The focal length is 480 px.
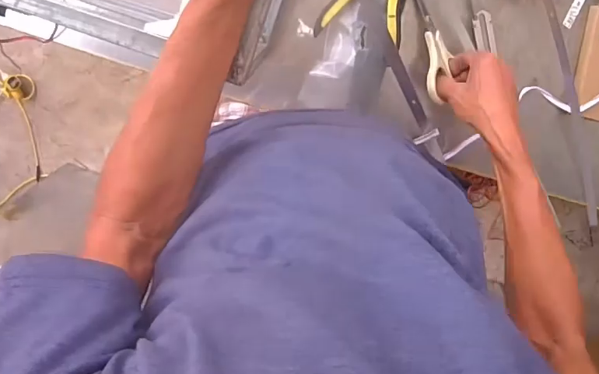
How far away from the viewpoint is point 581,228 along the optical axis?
1.427 metres

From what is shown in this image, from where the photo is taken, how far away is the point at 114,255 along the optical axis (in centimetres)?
32.4

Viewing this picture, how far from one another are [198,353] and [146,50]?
265 millimetres

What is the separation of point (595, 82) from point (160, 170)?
563 mm

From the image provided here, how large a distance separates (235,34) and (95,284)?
0.206 m

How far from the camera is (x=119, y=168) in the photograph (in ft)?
1.151

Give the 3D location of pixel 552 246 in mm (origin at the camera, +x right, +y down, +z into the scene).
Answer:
(244, 67, 419)

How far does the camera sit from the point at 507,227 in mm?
458

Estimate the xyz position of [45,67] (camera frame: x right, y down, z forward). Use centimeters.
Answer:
(-81.7, -35.2, 133.8)

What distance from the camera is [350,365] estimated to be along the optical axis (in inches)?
8.80

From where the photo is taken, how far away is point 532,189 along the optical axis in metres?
0.431

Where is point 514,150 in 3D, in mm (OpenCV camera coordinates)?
(210, -29, 436)

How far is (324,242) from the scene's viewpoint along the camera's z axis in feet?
1.048

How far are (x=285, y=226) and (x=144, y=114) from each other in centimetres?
13.2

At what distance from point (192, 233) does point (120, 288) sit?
0.089 meters

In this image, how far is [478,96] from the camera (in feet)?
1.509

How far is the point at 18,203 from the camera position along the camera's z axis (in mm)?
1310
